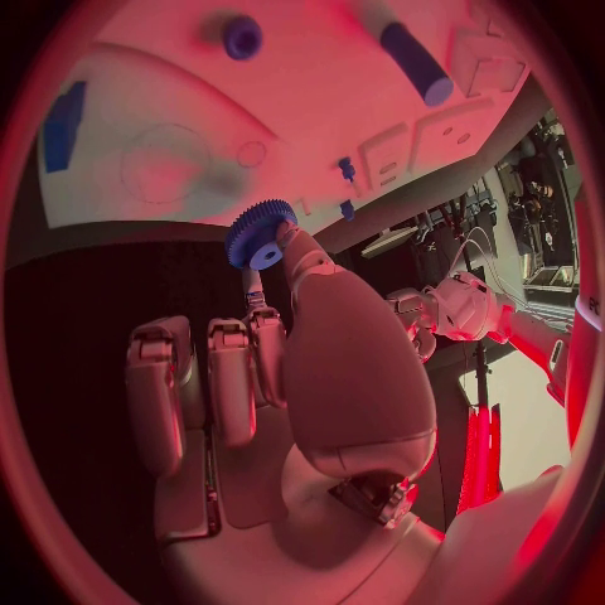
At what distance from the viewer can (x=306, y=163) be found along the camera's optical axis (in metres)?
0.139

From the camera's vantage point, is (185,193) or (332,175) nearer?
(185,193)

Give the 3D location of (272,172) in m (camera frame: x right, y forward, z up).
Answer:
(-0.023, 0.135, 0.094)

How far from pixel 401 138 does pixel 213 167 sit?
0.172 meters

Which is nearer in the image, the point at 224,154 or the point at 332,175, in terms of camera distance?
the point at 224,154

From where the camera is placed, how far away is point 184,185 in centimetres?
10.1

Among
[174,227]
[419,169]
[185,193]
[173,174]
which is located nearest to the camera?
[173,174]

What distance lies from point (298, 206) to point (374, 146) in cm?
11.3

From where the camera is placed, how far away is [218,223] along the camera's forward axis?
0.172m

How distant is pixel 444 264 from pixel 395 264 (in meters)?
1.233

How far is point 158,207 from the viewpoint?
0.102m

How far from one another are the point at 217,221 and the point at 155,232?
0.228 ft

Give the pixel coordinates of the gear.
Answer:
(261,232)

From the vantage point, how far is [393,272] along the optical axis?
2349 mm

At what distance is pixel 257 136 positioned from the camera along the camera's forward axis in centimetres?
9.4

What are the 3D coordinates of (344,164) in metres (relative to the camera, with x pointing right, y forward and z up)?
(0.048, 0.149, 0.114)

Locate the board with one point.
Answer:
(164,114)

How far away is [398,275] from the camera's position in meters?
2.304

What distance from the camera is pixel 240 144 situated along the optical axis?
94mm
